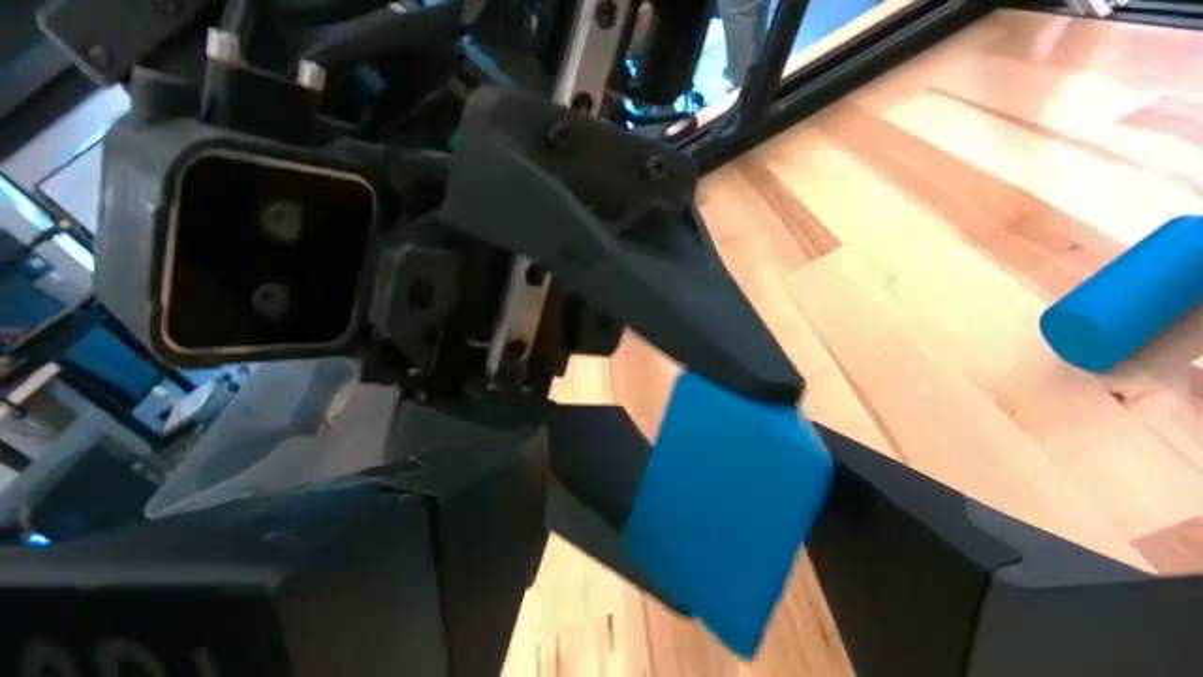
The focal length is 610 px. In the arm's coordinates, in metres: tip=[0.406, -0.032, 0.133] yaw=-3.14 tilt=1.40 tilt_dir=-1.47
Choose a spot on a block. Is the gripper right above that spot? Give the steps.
Block: pixel (724, 491)
Spot straight below the gripper: (663, 451)
Offset right in the image ≈ 0.009 m
Offset up in the image ≈ -0.013 m
Image right, in the arm's axes = (cos(yaw), sin(yaw)) = (cos(-3.14), sin(-3.14)) = (-1.000, -0.002)
Image up, in the arm's axes = (-sin(yaw), cos(yaw)) = (0.002, -1.000)
Move = offset right * image right + offset up * image up = 0.009 * (-1.000, -0.002) + (-0.013) * (0.002, -1.000) = (-0.009, 0.013) m
Goal = tip + move = (0.406, -0.032) + (-0.009, 0.013) = (0.397, -0.019) m
Distance to move = sqrt((-0.009)^2 + 0.013^2) = 0.016 m
Lined up (within 0.02 m)? 0.016 < 0.02, so yes
